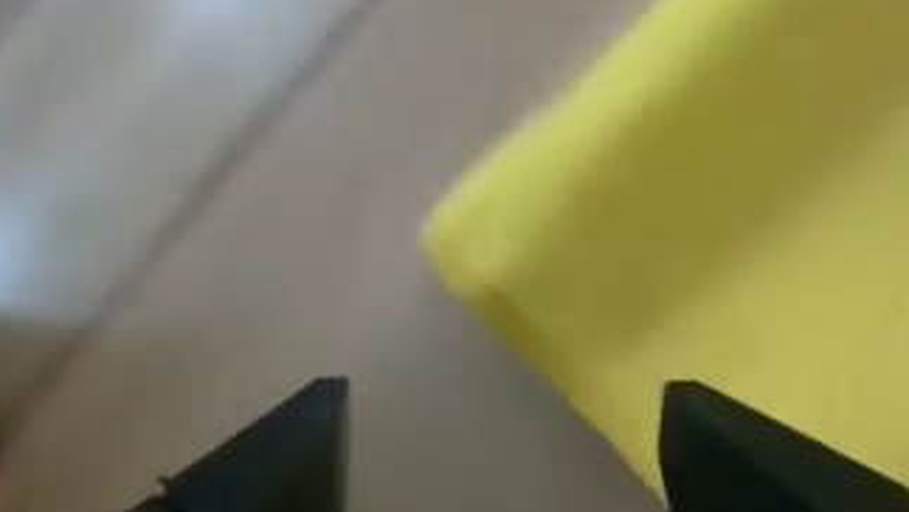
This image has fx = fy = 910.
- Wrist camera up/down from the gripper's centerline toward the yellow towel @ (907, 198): up
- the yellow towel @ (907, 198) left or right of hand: right
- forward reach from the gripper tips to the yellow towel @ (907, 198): 0.044m
